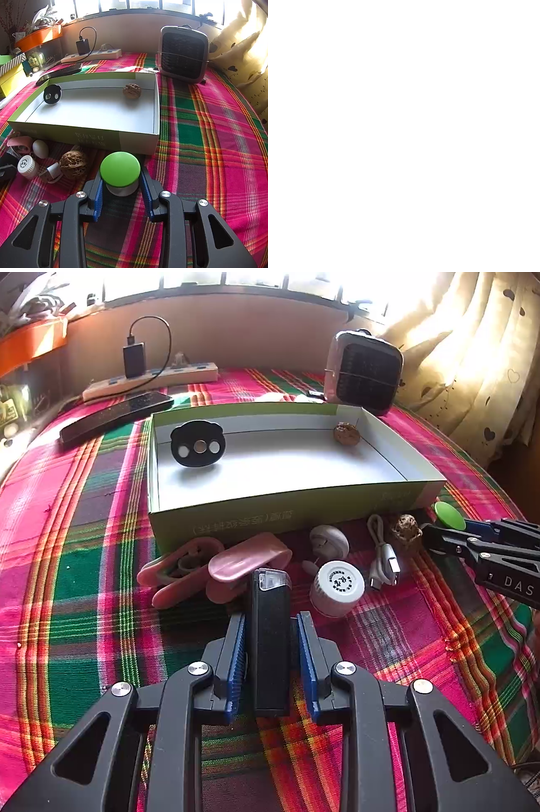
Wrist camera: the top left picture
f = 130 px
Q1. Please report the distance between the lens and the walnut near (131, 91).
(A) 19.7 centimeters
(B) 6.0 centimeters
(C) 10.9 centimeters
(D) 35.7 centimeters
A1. A

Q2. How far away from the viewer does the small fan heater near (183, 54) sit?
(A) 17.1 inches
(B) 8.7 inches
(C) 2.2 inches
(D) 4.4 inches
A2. B

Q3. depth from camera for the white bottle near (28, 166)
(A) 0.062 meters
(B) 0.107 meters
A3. B

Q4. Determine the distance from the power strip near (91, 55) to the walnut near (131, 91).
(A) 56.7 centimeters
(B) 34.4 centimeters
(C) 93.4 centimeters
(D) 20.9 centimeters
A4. B

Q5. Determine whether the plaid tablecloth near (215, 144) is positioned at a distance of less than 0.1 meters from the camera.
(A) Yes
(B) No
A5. B

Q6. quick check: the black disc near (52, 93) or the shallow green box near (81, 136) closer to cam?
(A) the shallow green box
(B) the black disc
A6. A

